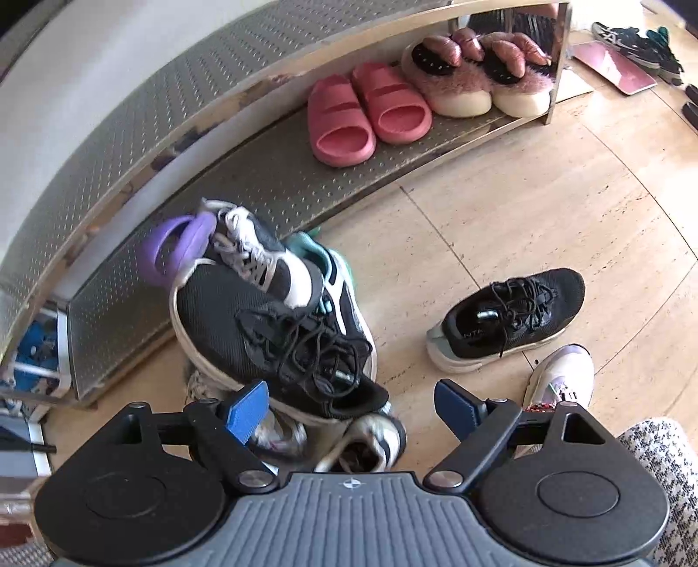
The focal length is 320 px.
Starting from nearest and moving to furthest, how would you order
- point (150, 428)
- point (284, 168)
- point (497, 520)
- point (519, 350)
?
point (497, 520), point (150, 428), point (519, 350), point (284, 168)

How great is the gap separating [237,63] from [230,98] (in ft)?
0.231

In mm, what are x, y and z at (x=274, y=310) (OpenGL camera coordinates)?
(-70, -9, -293)

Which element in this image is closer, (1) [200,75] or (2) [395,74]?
(1) [200,75]

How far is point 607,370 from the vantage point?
0.366 metres

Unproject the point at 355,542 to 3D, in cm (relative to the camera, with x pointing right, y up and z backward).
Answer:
(0.1, -3.7, -4.0)

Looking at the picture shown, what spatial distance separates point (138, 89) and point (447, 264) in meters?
0.563

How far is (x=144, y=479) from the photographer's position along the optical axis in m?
0.048

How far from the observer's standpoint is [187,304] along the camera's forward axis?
26.0 centimetres

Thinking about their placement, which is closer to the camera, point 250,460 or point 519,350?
point 250,460

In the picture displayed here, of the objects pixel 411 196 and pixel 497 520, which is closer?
pixel 497 520

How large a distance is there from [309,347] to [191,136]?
0.765 ft

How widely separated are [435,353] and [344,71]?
0.555m

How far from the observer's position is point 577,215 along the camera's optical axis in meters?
0.437

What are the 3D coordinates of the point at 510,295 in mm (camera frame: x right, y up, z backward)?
(189, 7, -356)

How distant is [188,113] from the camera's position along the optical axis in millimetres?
265

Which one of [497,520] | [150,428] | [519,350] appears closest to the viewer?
[497,520]

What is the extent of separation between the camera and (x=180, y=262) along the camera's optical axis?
0.297 meters

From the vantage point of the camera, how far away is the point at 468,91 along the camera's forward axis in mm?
418

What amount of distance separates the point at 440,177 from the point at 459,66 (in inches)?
7.84

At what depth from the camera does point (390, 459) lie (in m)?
0.341

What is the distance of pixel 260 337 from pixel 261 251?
0.407ft

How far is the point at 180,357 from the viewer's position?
0.549m
